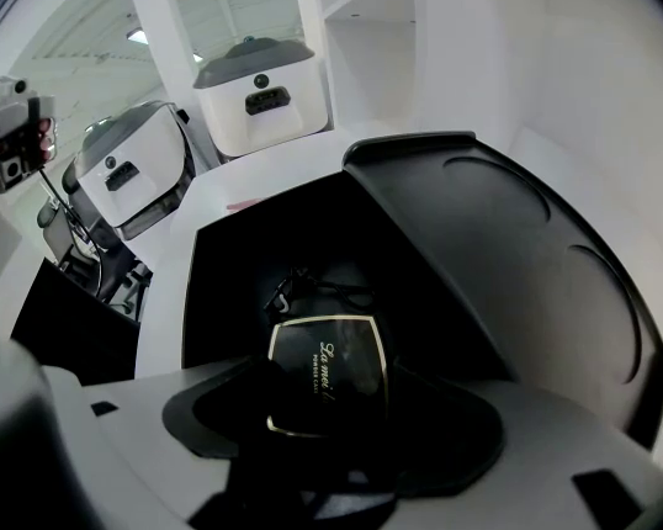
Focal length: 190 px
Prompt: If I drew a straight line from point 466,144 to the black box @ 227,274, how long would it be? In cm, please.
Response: 23.7 cm

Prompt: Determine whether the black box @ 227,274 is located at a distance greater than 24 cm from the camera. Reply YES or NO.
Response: NO

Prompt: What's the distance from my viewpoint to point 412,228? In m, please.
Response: 0.084 m

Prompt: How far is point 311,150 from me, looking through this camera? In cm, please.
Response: 32.1 cm

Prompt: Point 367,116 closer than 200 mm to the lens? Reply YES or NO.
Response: NO

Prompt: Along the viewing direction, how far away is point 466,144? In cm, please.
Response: 13.0 cm

